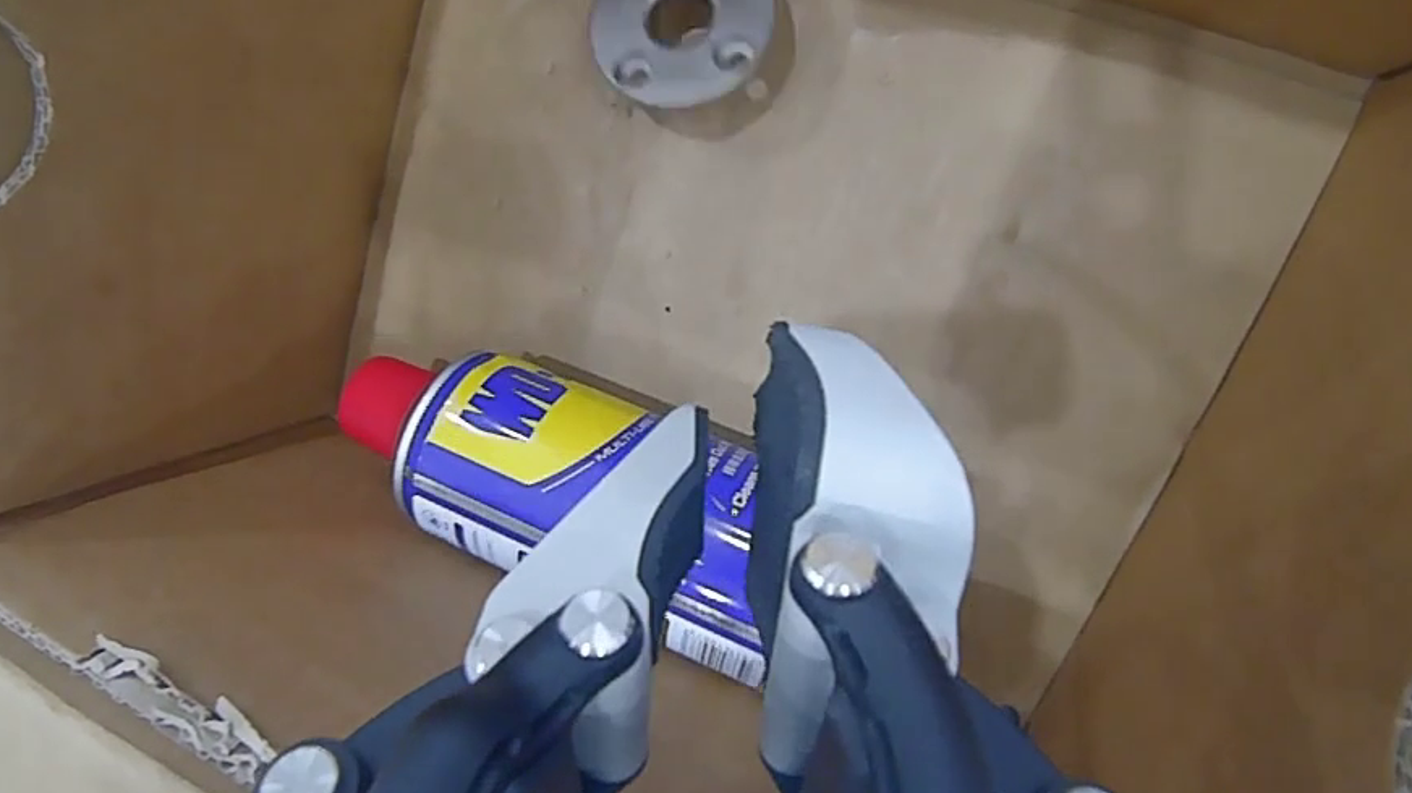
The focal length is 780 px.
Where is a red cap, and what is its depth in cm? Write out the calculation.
Pixel: (386, 389)
Endpoints: (360, 439), (400, 359)
Size in the image = sqrt((400 - 360)^2 + (439 - 359)^2) = 89 px
Physical size: about 3.0 cm
Distance from the camera = focal length * physical size / size in the image = 780 * 3.0 / 89 = 26.3 cm
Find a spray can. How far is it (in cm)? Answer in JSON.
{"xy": [494, 447], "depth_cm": 22.9}
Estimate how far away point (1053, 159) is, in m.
0.221
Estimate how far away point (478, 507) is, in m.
0.230
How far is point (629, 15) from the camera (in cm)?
23.9
